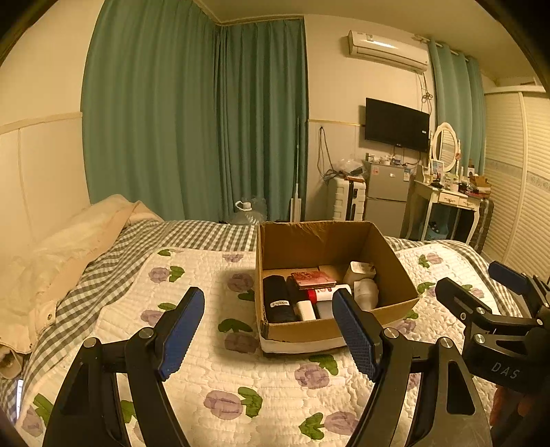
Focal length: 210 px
Could you check if the black cylinder at (277, 299) is closer to the camera than 5.3 inches? (Y/N)
Answer: N
Between the red-and-white tube at (325, 294) and the bed at (193, 275), which is nearer the lens?
Answer: the red-and-white tube
Which of the small white block at (307, 309) and the spot at (309, 140) is at the front, depth-wise?
Answer: the small white block at (307, 309)
Of the two, the cardboard box at (395, 272) and the red patterned booklet at (313, 279), which one is farther back?
Answer: the red patterned booklet
